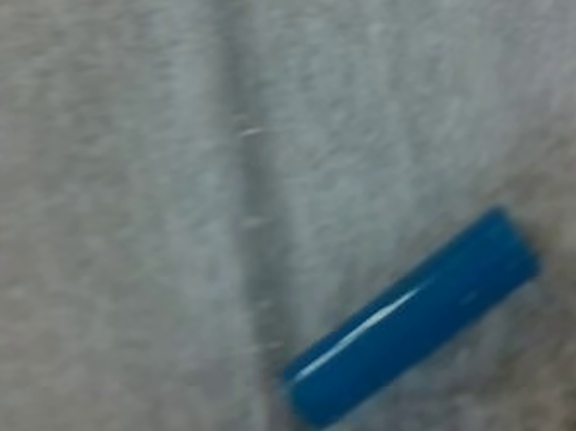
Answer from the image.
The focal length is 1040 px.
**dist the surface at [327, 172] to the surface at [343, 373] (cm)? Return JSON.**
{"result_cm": 5.2}

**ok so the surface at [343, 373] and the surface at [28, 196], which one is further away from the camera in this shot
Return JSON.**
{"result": "surface at [28, 196]"}

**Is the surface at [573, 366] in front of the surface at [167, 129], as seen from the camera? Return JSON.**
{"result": true}

